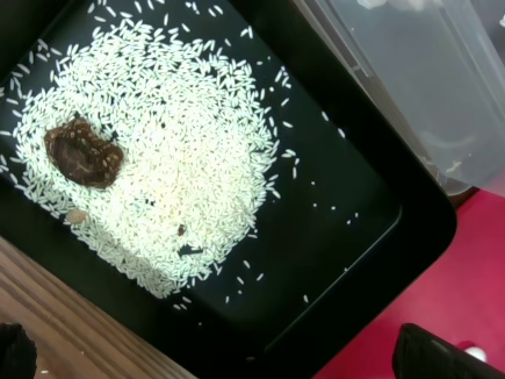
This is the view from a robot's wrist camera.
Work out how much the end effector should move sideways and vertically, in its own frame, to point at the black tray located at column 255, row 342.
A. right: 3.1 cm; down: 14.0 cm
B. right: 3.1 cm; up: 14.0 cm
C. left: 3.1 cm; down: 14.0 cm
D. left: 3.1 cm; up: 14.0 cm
A
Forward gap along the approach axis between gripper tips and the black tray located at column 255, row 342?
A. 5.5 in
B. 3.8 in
A
